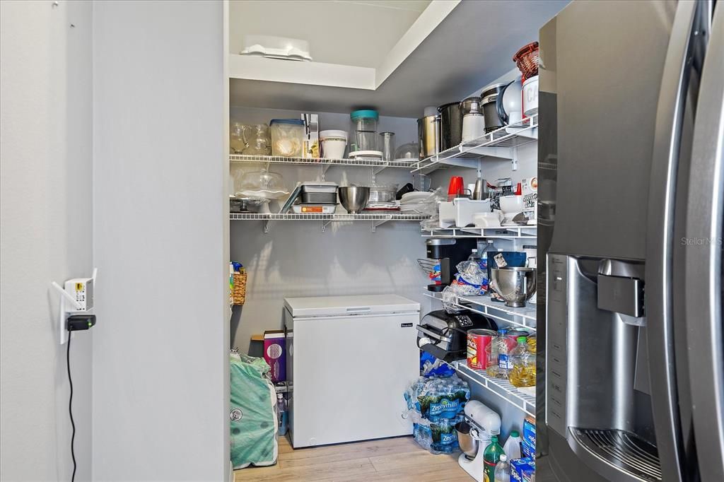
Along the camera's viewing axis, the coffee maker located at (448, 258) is 372cm out.
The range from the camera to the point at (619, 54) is 167cm.
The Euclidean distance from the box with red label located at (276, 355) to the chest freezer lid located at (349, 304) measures 61cm.
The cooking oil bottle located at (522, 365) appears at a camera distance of 298cm.
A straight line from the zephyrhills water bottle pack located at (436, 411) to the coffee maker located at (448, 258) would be 91cm long.
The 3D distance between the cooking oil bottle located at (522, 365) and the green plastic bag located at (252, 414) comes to 157cm.
